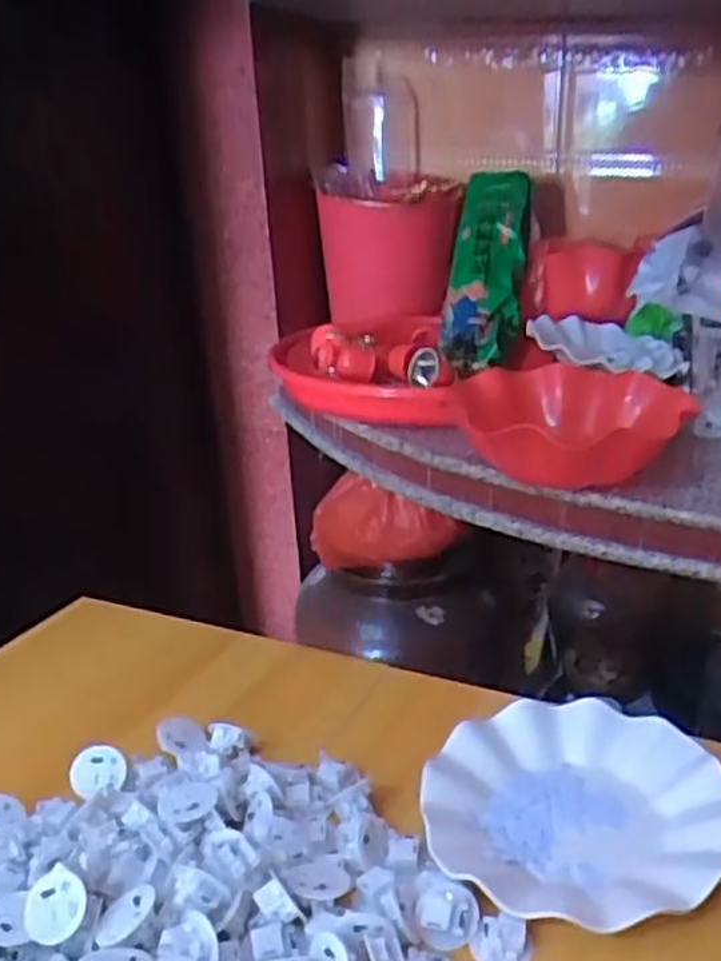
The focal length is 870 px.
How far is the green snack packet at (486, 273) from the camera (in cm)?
104.8
